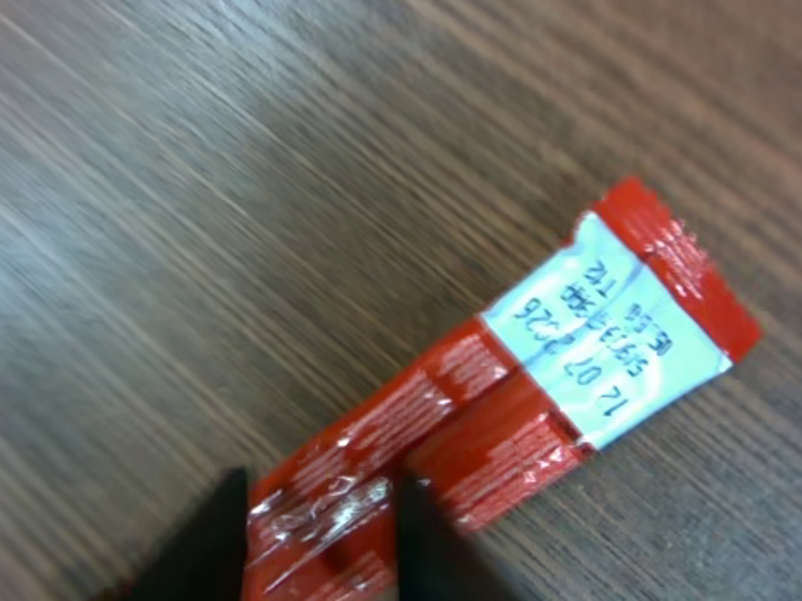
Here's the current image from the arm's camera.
<question>The gripper needs to line up with the packet at (623, 325); what side-to-side move does that take?</question>
<answer>4.7 centimeters right</answer>
<question>What's the distance to the packet at (623, 325) from the camera position?</question>
<answer>About 8.6 centimeters</answer>
